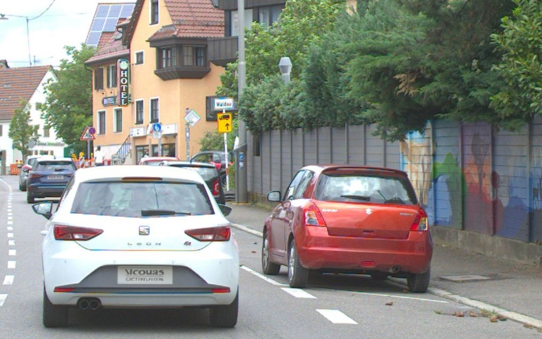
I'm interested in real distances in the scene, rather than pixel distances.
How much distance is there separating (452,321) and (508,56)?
8122 millimetres

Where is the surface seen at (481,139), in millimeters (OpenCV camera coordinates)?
(3359, -472, 28235)

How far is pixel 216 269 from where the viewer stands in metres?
14.7

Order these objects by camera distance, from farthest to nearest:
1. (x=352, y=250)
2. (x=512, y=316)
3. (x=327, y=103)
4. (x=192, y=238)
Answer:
(x=327, y=103) → (x=352, y=250) → (x=512, y=316) → (x=192, y=238)

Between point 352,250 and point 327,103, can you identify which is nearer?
point 352,250

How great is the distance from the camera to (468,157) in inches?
1143

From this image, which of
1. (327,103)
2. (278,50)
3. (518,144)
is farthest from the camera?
(278,50)

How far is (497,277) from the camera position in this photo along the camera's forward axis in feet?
76.6

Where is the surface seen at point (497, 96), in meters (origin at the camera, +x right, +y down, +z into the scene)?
(3.02, -0.97, 23.60)

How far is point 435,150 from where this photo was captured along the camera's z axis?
3126cm

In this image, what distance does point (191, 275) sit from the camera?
48.4ft

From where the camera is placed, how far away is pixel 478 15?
25774mm

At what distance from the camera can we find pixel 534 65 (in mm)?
22259

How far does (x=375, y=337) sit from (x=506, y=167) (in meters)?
11.4

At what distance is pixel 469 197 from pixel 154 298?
15.2 m

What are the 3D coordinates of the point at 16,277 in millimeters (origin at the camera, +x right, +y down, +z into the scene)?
(-3206, 1357, 22340)

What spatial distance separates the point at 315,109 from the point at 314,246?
20.9m

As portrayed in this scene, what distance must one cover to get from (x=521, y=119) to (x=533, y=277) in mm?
2292

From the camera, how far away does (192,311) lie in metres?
14.7

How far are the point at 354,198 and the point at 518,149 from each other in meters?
5.48

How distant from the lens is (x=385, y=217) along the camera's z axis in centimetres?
2087

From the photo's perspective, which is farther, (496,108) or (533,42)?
(496,108)

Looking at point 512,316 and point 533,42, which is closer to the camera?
point 512,316
